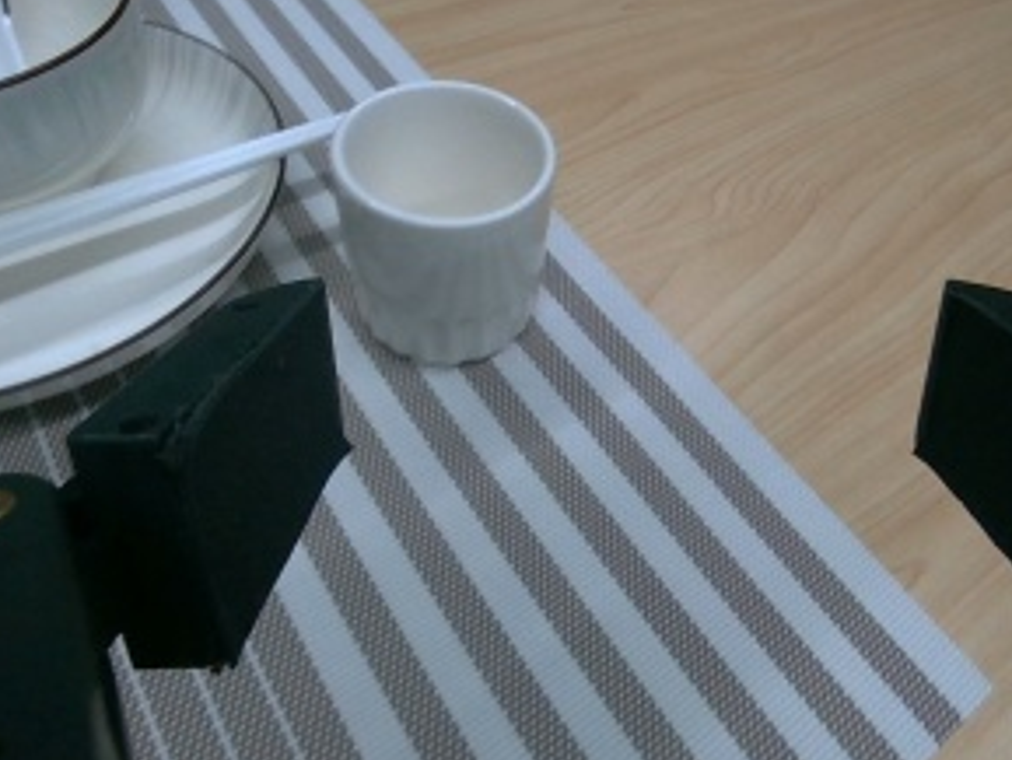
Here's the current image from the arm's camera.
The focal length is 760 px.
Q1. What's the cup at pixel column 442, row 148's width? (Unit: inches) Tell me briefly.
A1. Looks like 2.3 inches.

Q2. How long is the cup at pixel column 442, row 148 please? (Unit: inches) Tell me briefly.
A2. Maybe 3.4 inches.

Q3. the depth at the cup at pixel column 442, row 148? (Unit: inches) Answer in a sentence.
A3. That's 9.6 inches.

